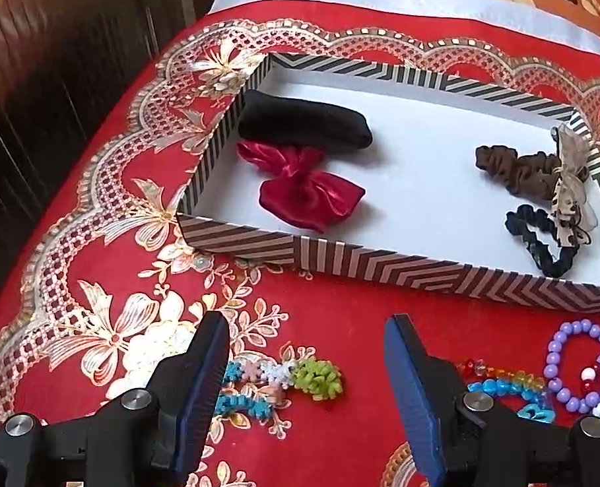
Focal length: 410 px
Q: the camera and point (346, 20) more than 20 cm apart? Reply YES or NO.
A: YES
Q: the camera and the tray at (409, 262) more than 10 cm apart? Reply YES or NO.
A: YES
Q: the camera and point (82, 346) more than 30 cm apart? Reply YES or NO.
A: NO
Q: the camera and the red bow at (307, 186) more than 67 cm apart? Reply YES or NO.
A: NO
Q: the camera and point (447, 356) more than 13 cm apart? Reply YES or NO.
A: YES
Q: the camera and point (10, 359) more than 10 cm apart? Reply YES or NO.
A: YES
Q: I'm trying to figure out if point (305, 319) or point (411, 350) is closer to the camera. Which?
A: That's point (411, 350).
